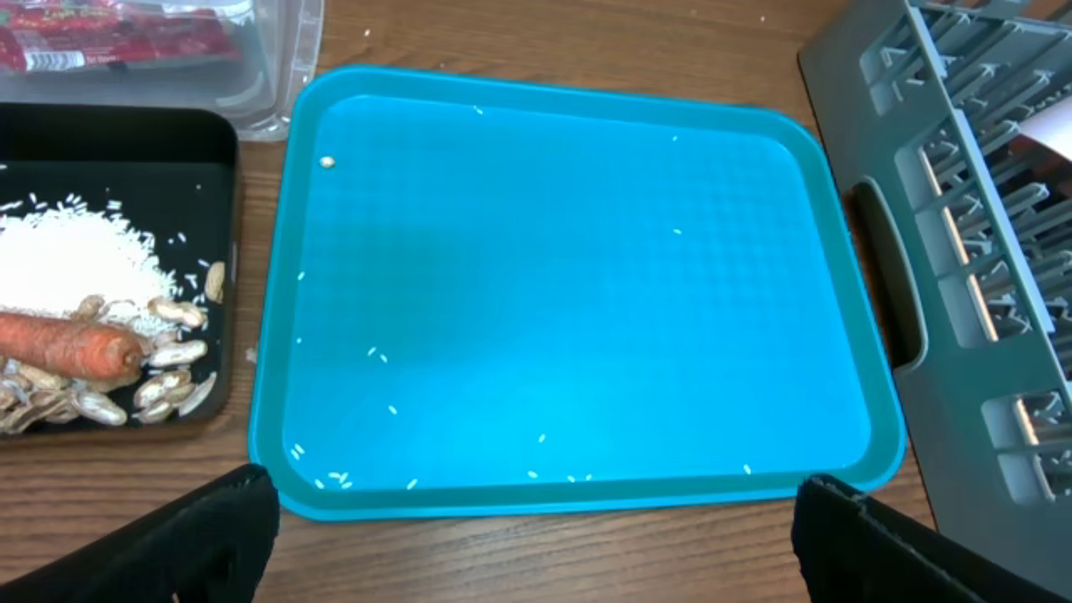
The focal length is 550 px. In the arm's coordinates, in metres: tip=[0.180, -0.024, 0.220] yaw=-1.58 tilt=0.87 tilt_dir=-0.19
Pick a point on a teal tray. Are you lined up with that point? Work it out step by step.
Teal tray: pixel (575, 245)
Going straight down, the gripper lands at: (447, 518)
Gap right in the picture ≈ 0.077 m
Gap up in the picture ≈ 0.182 m
Picture right, in the arm's axes = (cos(yaw), sin(yaw)) = (cos(-1.58), sin(-1.58)) = (-0.009, -1.000)
Picture up, in the arm's axes = (-sin(yaw), cos(yaw)) = (1.000, -0.009)
Move = gap right × picture right + gap up × picture up = 0.077 × (-0.009, -1.000) + 0.182 × (1.000, -0.009) = (0.181, -0.079) m
New position = tip + move = (0.180, -0.024) + (0.181, -0.079) = (0.361, -0.103) m
Length of the move = √(0.181² + (-0.079)²) = 0.197 m
Lined up (within 0.02 m)? 0.197 ≥ 0.02, so no
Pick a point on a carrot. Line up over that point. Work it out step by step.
Carrot: pixel (76, 349)
Going straight down, the gripper lands at: (447, 518)
Gap right in the picture ≈ -0.186 m
Gap up in the picture ≈ 0.072 m
Picture right, in the arm's axes = (cos(yaw), sin(yaw)) = (cos(-1.58), sin(-1.58)) = (-0.009, -1.000)
Picture up, in the arm's axes = (-sin(yaw), cos(yaw)) = (1.000, -0.009)
Move = gap right × picture right + gap up × picture up = -0.186 × (-0.009, -1.000) + 0.072 × (1.000, -0.009) = (0.074, 0.185) m
New position = tip + move = (0.180, -0.024) + (0.074, 0.185) = (0.254, 0.161) m
Length of the move = √(0.074² + 0.185²) = 0.199 m
Lined up before the move (within 0.02 m)? 0.199 ≥ 0.02, so no
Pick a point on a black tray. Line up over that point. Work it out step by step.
Black tray: pixel (151, 158)
Going straight down, the gripper lands at: (447, 518)
Gap right in the picture ≈ -0.199 m
Gap up in the picture ≈ 0.206 m
Picture right, in the arm's axes = (cos(yaw), sin(yaw)) = (cos(-1.58), sin(-1.58)) = (-0.009, -1.000)
Picture up, in the arm's axes = (-sin(yaw), cos(yaw)) = (1.000, -0.009)
Move = gap right × picture right + gap up × picture up = -0.199 × (-0.009, -1.000) + 0.206 × (1.000, -0.009) = (0.208, 0.197) m
New position = tip + move = (0.180, -0.024) + (0.208, 0.197) = (0.388, 0.173) m
Length of the move = √(0.208² + 0.197²) = 0.286 m
Lined up before the move (within 0.02 m)? 0.286 ≥ 0.02, so no
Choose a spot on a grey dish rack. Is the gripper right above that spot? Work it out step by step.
Grey dish rack: pixel (928, 72)
Going straight down, the gripper lands at: (447, 518)
Gap right in the picture ≈ 0.312 m
Gap up in the picture ≈ 0.299 m
Picture right, in the arm's axes = (cos(yaw), sin(yaw)) = (cos(-1.58), sin(-1.58)) = (-0.009, -1.000)
Picture up, in the arm's axes = (-sin(yaw), cos(yaw)) = (1.000, -0.009)
Move = gap right × picture right + gap up × picture up = 0.312 × (-0.009, -1.000) + 0.299 × (1.000, -0.009) = (0.296, -0.315) m
New position = tip + move = (0.180, -0.024) + (0.296, -0.315) = (0.476, -0.339) m
Length of the move = √(0.296² + (-0.315)²) = 0.432 m
Lined up (within 0.02 m)? 0.432 ≥ 0.02, so no
